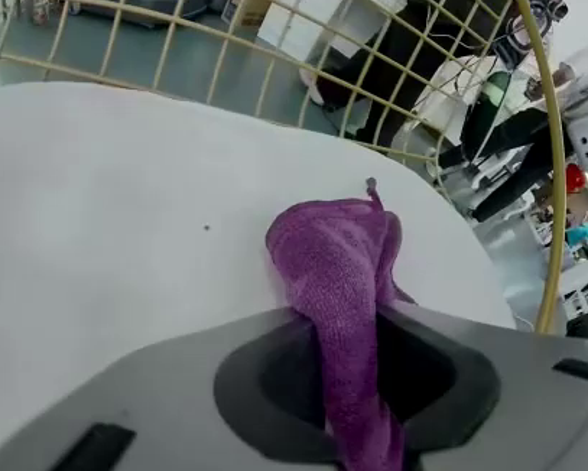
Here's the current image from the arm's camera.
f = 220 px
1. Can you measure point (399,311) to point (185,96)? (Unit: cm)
About 100cm.
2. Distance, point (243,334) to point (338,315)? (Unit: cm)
About 4cm.
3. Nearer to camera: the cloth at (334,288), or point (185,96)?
The cloth at (334,288).
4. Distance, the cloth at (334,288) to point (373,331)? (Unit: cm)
About 3cm.
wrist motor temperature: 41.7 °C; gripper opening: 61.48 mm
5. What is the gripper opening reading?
61.48 mm
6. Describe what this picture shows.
A purple cloth is bunched up at a grey and black gripper over a white surface, with a yellowish wire grid and a cluttered room with people behind it.
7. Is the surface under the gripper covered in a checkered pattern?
No, the surface is plain white.
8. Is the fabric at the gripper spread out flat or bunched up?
It is bunched up.
